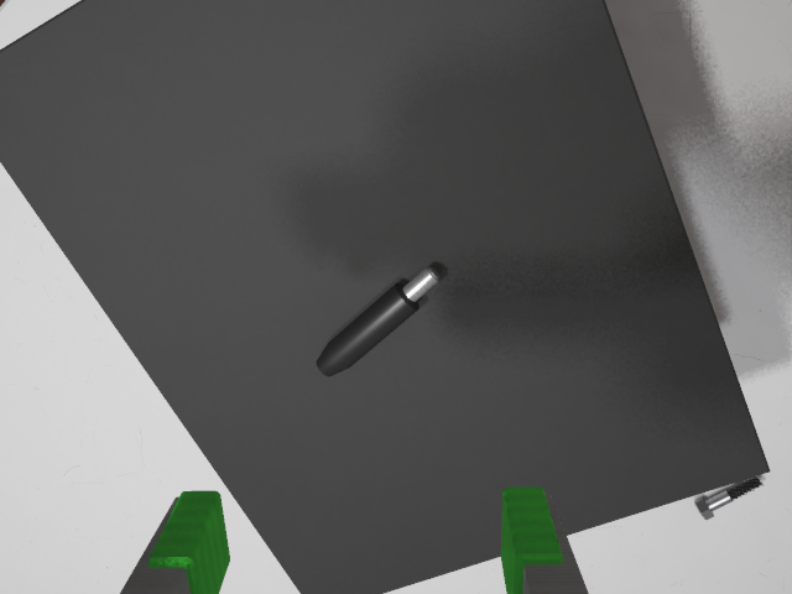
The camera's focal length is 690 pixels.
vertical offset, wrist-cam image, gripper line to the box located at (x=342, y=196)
32 mm up.
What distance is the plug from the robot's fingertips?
Approx. 89 mm.
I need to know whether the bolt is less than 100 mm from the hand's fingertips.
No.
